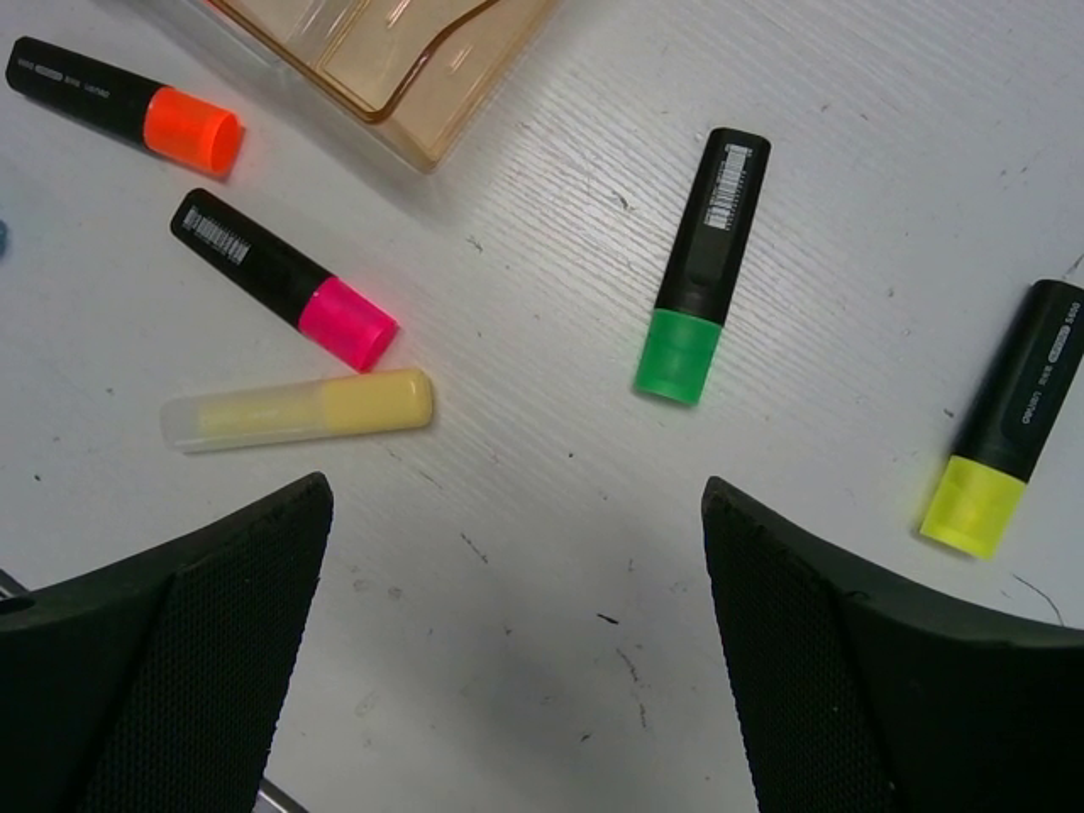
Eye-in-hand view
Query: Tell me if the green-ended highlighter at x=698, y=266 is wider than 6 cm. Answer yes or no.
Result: No
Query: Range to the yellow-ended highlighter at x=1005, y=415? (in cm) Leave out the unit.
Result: 23.9
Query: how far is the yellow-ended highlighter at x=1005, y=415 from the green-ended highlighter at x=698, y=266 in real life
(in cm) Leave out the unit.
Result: 12.4
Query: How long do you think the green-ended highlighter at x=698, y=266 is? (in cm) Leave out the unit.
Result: 10.5
